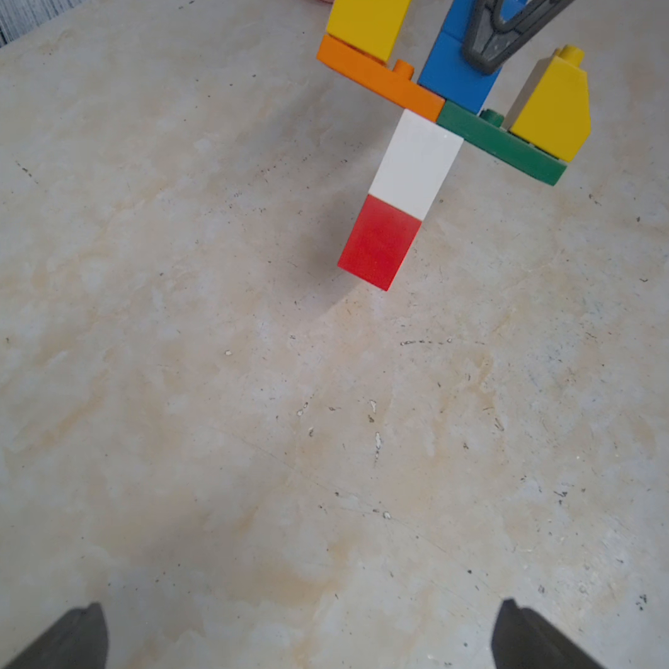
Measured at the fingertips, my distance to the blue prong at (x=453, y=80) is 0.196 metres.
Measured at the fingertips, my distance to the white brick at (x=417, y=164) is 0.202 metres.
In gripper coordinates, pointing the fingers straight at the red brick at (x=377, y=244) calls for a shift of 0.054 metres right and 0.041 metres up.
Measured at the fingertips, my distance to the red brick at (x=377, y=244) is 0.197 metres.
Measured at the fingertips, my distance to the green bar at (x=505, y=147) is 0.192 metres.
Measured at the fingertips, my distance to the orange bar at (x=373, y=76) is 0.189 metres.
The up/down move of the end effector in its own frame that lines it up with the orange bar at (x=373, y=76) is 0.112 metres up.
